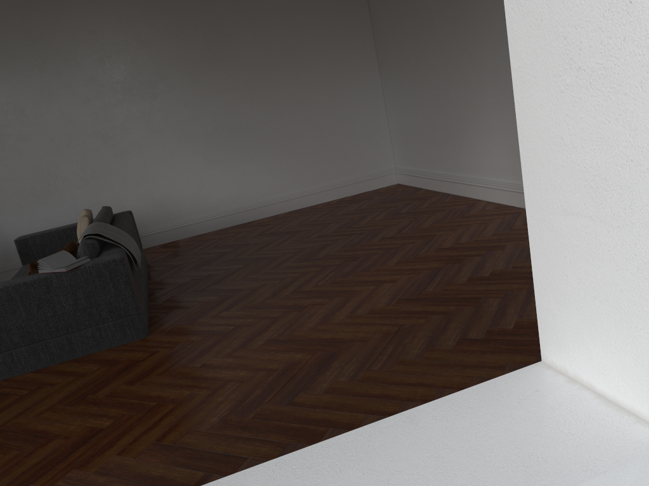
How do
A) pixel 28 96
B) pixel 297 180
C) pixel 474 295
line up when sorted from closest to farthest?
1. pixel 474 295
2. pixel 28 96
3. pixel 297 180

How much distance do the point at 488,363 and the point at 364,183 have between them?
18.4 ft

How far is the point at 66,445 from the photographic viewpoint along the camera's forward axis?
290cm

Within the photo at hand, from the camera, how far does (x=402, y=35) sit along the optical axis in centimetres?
703

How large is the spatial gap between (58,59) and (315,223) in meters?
3.65

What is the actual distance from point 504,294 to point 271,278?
7.03ft

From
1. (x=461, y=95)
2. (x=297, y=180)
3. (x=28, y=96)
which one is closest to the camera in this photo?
(x=461, y=95)

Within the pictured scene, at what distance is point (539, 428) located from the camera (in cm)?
88

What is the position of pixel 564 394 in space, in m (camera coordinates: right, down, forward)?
(0.41, 0.24, 0.95)

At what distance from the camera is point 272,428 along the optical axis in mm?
2663

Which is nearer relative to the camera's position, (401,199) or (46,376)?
(46,376)

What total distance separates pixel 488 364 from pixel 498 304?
2.50 feet

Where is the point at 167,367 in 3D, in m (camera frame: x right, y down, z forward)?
(-1.00, 0.72, 3.59)

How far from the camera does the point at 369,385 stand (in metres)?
2.86

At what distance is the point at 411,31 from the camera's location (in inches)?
268

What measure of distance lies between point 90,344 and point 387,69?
5474 mm

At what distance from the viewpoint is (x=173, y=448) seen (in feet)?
8.75

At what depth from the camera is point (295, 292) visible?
450cm

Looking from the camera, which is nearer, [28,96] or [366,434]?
[366,434]

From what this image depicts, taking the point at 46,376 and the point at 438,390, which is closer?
the point at 438,390

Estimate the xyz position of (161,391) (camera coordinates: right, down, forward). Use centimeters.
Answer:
(-95, 79, 328)

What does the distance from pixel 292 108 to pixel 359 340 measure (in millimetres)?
5022

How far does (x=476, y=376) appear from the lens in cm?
274
